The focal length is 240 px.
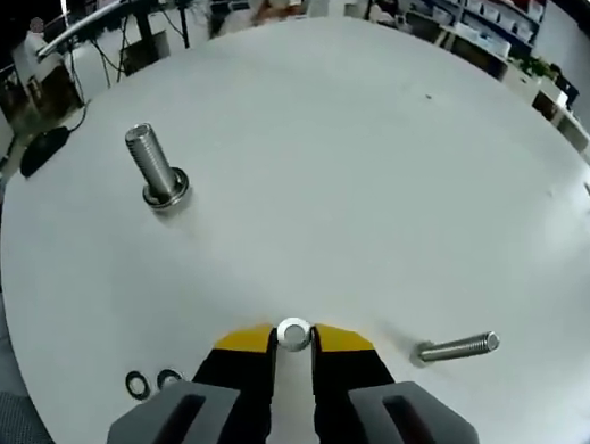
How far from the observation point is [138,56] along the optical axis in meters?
1.269

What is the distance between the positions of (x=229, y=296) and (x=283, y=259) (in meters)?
0.039

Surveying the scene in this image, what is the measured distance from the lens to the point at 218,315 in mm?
123

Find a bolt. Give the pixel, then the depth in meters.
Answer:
[455, 347], 0.084 meters

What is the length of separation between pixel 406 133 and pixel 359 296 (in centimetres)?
17.7

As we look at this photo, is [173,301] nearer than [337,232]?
Yes

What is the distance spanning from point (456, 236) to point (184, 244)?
0.644 feet

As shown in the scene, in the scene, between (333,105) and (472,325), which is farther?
(333,105)

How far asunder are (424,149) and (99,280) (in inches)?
11.86

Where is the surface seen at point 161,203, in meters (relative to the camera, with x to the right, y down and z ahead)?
(-0.091, -0.013, 0.147)

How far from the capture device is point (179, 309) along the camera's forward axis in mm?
123

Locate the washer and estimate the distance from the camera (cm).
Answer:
(293, 335), 10.2 cm

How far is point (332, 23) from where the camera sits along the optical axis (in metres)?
0.528

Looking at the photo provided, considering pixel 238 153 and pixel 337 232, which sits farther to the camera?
pixel 238 153

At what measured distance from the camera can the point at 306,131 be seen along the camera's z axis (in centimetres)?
20.9

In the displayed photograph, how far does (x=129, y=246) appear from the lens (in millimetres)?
142

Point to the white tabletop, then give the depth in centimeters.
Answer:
(384, 175), 18.3 centimeters

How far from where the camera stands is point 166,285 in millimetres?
130

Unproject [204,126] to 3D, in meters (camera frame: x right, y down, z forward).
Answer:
(-0.089, -0.094, 0.213)

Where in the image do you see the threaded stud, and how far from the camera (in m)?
(156, 167), 0.128 m

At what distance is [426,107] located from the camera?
0.257 meters
